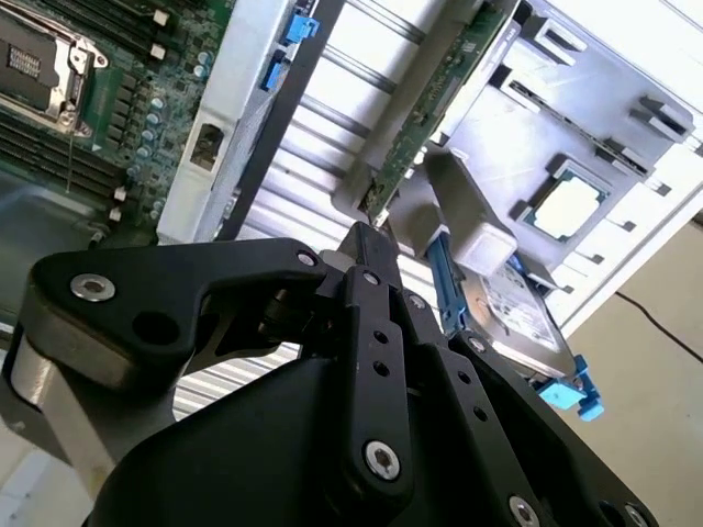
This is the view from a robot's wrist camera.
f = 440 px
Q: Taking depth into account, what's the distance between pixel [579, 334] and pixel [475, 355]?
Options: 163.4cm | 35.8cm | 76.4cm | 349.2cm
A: 163.4cm
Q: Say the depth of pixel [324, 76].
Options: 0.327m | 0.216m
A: 0.327m
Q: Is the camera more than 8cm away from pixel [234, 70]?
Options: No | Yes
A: Yes
